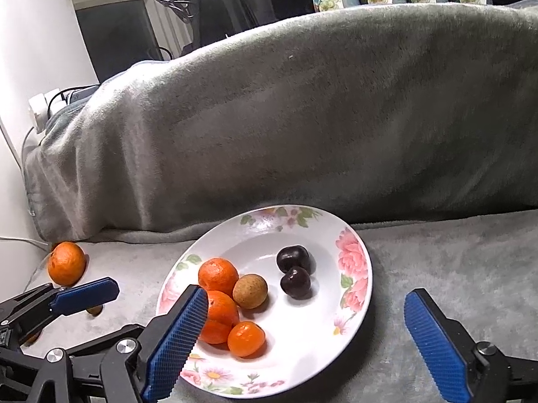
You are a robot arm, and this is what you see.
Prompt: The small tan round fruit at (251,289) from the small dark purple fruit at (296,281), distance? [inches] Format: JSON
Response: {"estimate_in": 1.4}

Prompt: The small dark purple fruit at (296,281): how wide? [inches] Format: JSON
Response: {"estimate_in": 0.9}

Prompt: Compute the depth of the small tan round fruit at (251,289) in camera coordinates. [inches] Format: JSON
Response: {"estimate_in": 8.0}

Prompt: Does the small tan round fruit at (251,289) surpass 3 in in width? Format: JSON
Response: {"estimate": false}

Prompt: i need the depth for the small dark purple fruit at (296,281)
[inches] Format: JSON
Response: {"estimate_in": 8.2}

